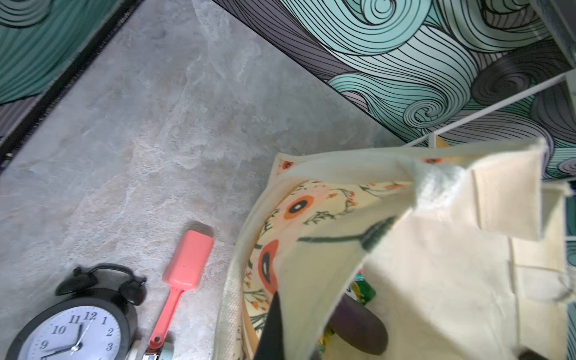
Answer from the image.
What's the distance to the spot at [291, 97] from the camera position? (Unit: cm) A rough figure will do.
48 cm.
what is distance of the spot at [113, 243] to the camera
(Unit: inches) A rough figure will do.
11 in.
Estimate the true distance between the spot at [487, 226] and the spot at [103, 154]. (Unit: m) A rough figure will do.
0.50 m.
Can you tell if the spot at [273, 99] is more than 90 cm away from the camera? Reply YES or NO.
NO.
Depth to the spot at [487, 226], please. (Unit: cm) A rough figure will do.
21 cm.
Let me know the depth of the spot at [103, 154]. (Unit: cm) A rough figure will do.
30 cm.
